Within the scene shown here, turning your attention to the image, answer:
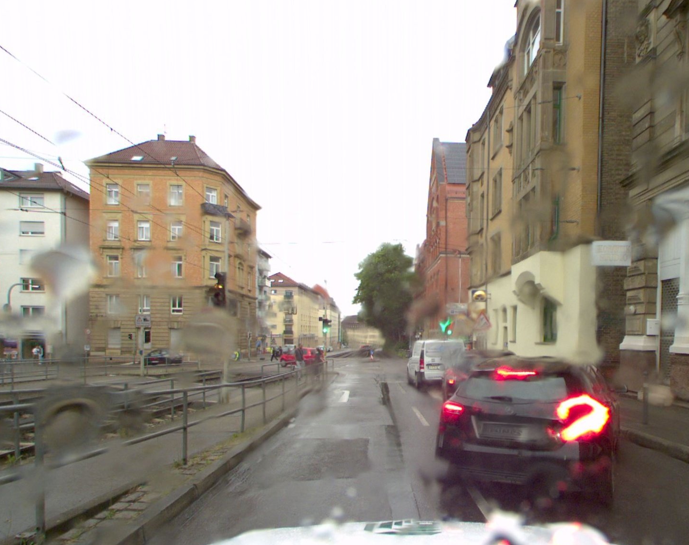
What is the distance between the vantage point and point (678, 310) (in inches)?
366

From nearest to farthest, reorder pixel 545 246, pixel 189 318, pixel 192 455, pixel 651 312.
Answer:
pixel 192 455, pixel 651 312, pixel 545 246, pixel 189 318

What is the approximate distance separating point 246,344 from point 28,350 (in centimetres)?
2157

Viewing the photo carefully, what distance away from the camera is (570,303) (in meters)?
14.9

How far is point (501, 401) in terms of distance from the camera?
4.23 meters

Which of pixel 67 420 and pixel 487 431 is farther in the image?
pixel 67 420

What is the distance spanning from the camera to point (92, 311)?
162 feet

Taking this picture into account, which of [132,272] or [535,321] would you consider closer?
[535,321]

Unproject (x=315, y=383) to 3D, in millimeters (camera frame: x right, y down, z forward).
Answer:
(-1205, 4736, 19694)

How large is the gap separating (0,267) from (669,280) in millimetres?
57749

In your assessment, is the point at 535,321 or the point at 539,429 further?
the point at 535,321

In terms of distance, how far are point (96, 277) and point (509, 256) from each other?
139ft

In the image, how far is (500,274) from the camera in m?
23.7

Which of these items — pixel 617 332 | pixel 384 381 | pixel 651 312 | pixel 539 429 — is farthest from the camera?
pixel 384 381

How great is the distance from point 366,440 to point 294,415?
3.36 meters

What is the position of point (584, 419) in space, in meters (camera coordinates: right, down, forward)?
(2.20, 1.31, 3.87)

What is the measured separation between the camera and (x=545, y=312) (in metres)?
18.2

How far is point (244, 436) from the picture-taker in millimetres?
7447

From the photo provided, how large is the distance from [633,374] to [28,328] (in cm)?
5488

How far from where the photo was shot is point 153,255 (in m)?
49.5

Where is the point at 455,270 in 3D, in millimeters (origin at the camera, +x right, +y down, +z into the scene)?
(12869, -124, 52790)

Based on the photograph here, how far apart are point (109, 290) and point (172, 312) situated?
6.37 metres

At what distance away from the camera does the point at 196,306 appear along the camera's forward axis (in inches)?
1915
